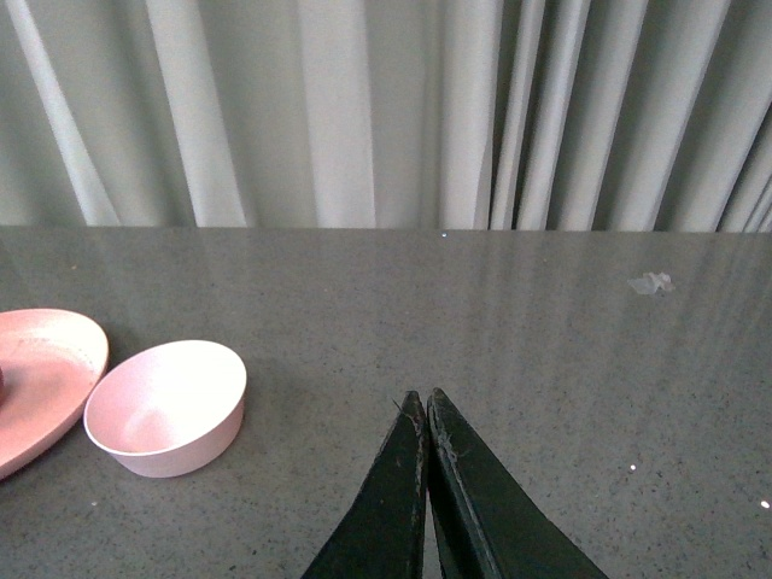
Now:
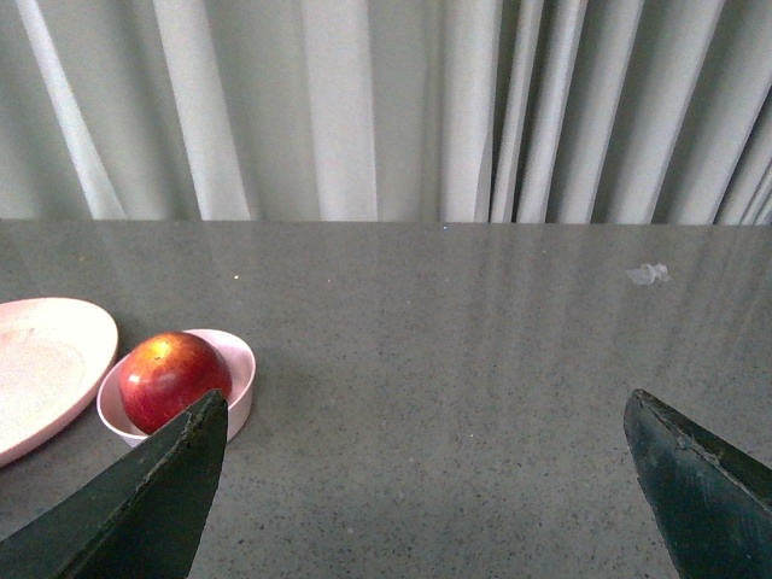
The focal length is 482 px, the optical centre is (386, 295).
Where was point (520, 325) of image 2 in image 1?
[521, 336]
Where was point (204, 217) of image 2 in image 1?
[199, 224]
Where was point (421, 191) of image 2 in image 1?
[420, 197]
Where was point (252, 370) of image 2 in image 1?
[243, 385]
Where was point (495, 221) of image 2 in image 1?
[494, 228]
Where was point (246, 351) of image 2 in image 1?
[238, 365]
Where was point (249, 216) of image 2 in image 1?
[245, 223]
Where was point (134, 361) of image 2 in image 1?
[123, 374]
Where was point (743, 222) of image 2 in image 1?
[747, 230]
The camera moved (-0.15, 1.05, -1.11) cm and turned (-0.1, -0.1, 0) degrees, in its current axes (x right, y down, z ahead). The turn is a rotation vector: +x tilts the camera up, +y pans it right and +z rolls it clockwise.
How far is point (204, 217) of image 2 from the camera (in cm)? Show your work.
Same point in image 1: (199, 224)
Lens distortion: small
Without the rotation = (199, 224) rotated by (0.1, 0.1, 0) degrees = (200, 223)
Disparity in y = 223 − 217 = 6 px, too small to triangulate
Estimated depth ≈ 73.0 cm
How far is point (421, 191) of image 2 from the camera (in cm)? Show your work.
Same point in image 1: (420, 197)
Lens distortion: small
Without the rotation = (420, 197) rotated by (0.1, 0.1, 0) degrees = (421, 196)
Disparity in y = 196 − 191 = 5 px, too small to triangulate
Estimated depth ≈ 69.9 cm
